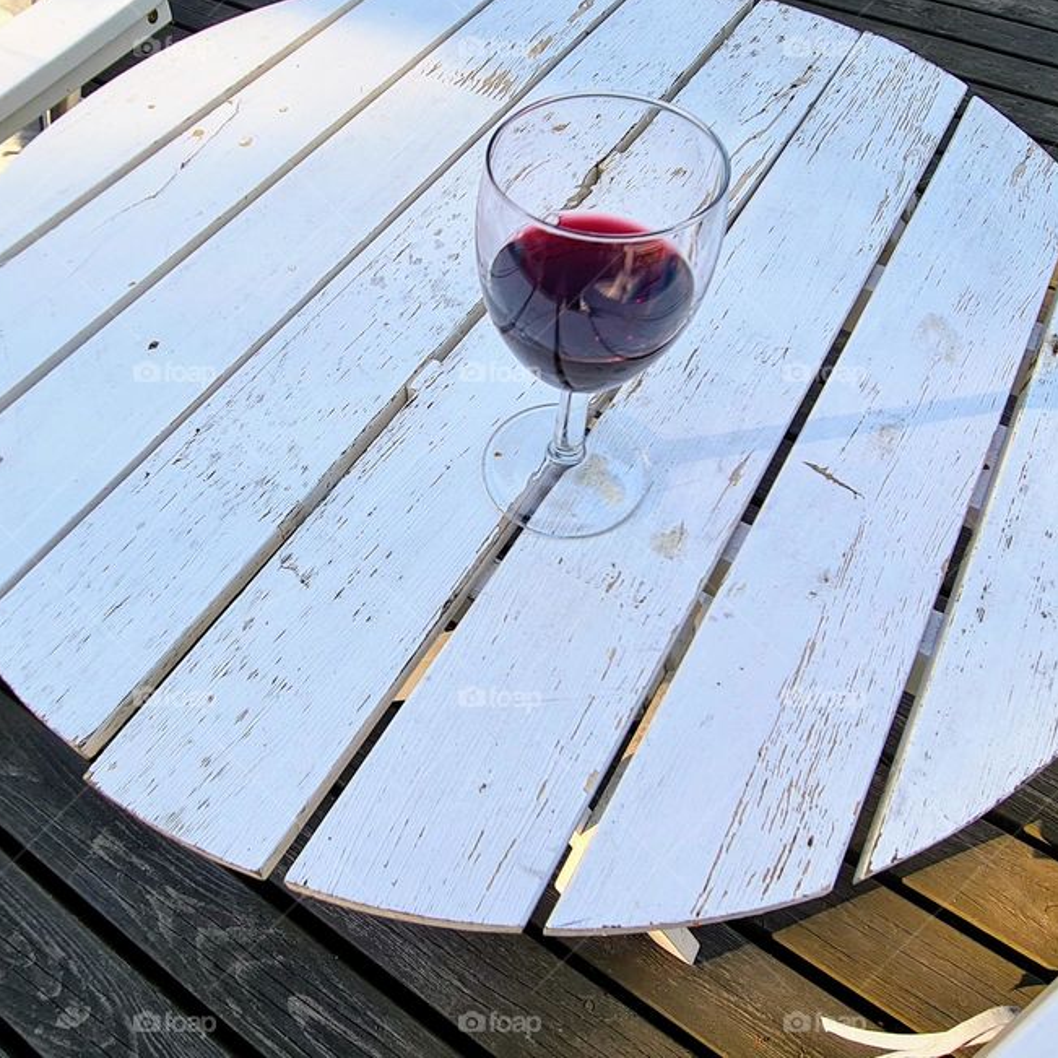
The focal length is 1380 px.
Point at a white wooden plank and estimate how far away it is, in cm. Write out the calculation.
Location: (642, 571)
Opposite edges: (395, 909), (922, 64)
Apparent size = √((922 − 395)² + (909 − 64)²) = 996 px
Physical size ≈ 39.9 cm
Distance = focal length × physical size ÷ apparent size = 1380 × 39.9 ÷ 996 = 55.3 cm
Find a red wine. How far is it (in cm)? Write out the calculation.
Location: (587, 301)
Opposite edges: (486, 301), (691, 299)
Apparent size = √((691 − 486)² + (301 − 299)²) = 205 px
Physical size ≈ 7.1 cm
Distance = focal length × physical size ÷ apparent size = 1380 × 7.1 ÷ 205 = 47.8 cm
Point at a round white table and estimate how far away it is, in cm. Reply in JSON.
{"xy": [353, 395], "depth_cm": 61.5}
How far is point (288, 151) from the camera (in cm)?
72.3
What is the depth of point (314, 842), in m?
0.496
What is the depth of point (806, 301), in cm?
65.2
